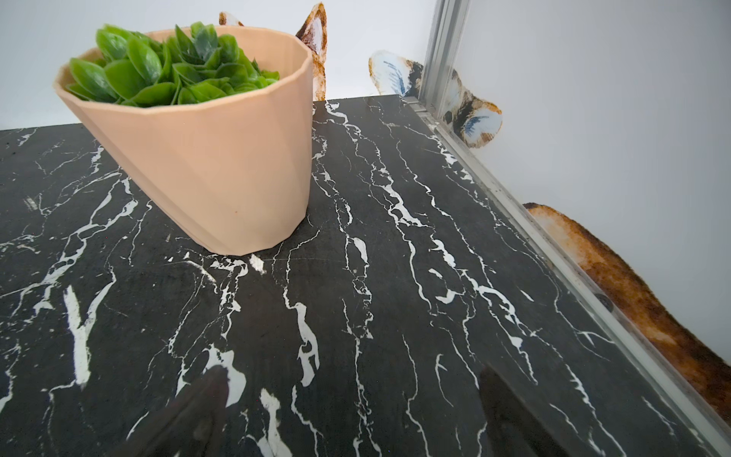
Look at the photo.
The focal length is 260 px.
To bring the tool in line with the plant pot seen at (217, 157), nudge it left.
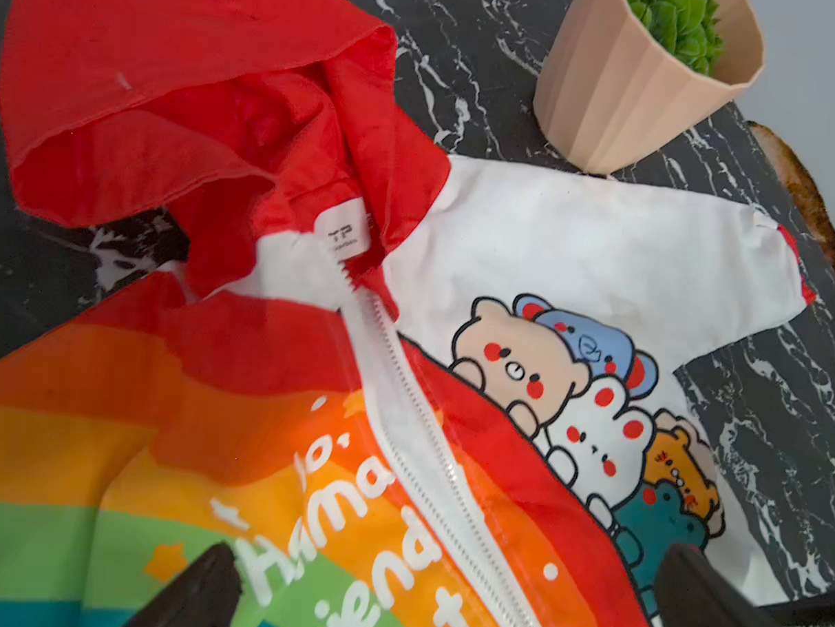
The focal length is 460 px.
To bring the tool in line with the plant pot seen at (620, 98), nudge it right.
